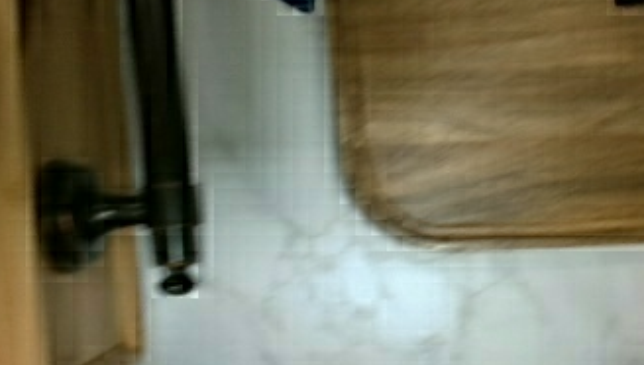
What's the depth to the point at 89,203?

26.7 cm from the camera.

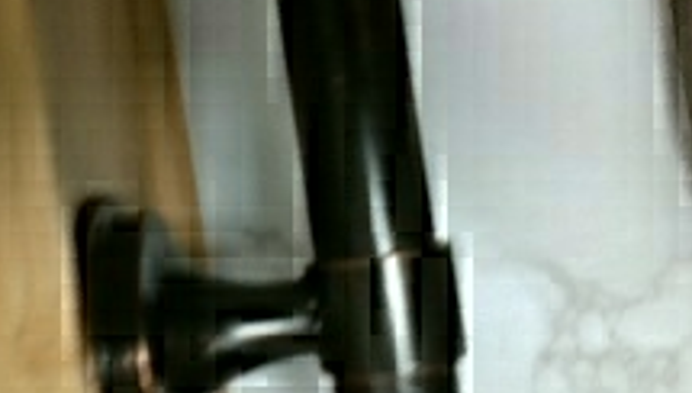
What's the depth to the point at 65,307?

12.3 cm from the camera.

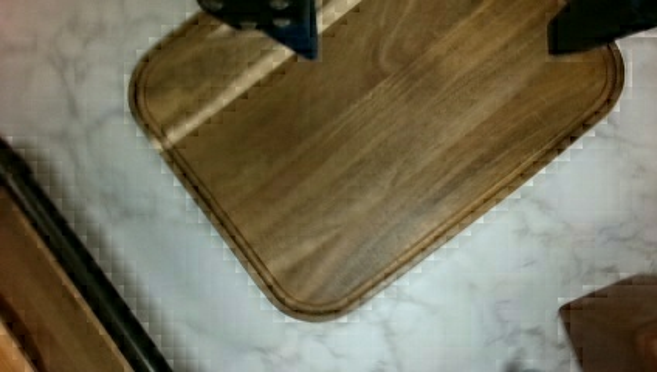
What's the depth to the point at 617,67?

43.9 cm from the camera.

